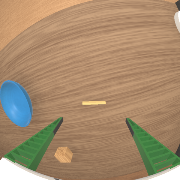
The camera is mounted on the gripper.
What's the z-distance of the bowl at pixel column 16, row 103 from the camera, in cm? I'd estimate 21.7 centimetres.
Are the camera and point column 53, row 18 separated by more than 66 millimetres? yes
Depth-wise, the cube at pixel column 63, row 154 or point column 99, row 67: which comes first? Point column 99, row 67 is closer to the camera.
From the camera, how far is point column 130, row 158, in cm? Approximately 24.3 centimetres.
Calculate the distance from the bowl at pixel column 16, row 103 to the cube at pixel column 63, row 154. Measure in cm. I get 20.0 centimetres.
